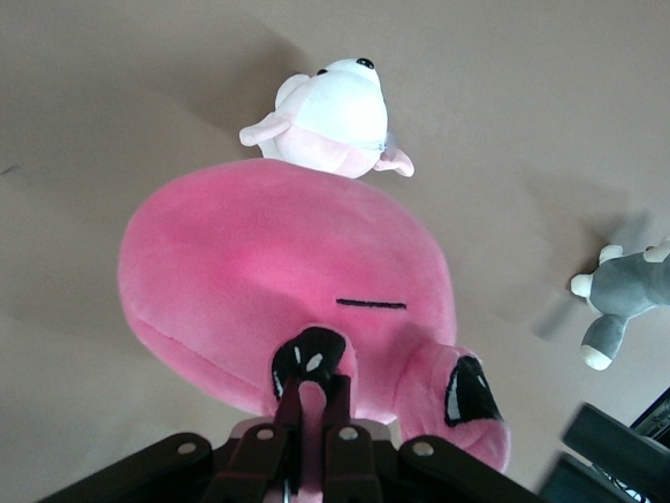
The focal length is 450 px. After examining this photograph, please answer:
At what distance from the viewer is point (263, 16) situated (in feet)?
1.516

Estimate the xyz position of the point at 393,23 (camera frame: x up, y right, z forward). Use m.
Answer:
(0.259, 0.066, 0.501)

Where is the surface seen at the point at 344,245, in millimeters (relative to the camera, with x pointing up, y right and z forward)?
(2, 4, 188)

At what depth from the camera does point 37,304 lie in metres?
0.530

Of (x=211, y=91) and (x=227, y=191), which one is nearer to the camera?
(x=227, y=191)

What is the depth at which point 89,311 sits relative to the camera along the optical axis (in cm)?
55.2

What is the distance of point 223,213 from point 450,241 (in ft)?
1.687

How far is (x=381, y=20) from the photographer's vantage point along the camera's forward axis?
496 mm

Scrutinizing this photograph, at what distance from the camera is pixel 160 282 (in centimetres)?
18.9

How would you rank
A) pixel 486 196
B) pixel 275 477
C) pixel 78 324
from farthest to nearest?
pixel 486 196 > pixel 78 324 > pixel 275 477

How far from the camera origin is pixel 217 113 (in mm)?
492

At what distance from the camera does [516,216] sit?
67.8 centimetres

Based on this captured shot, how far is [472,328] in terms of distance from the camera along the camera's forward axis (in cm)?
76.0

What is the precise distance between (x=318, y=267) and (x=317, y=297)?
0.51 inches

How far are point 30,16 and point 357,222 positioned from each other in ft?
1.350

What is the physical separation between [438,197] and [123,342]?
18.25 inches

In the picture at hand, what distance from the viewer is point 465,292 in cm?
71.8

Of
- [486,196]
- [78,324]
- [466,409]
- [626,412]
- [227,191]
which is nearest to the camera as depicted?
[466,409]

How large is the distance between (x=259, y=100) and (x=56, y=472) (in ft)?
1.962

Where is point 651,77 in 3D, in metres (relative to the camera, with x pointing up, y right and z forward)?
(0.254, 0.463, 0.635)

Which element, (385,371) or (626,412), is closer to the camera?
(385,371)

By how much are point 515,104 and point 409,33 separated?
18.4cm

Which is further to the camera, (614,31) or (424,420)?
(614,31)
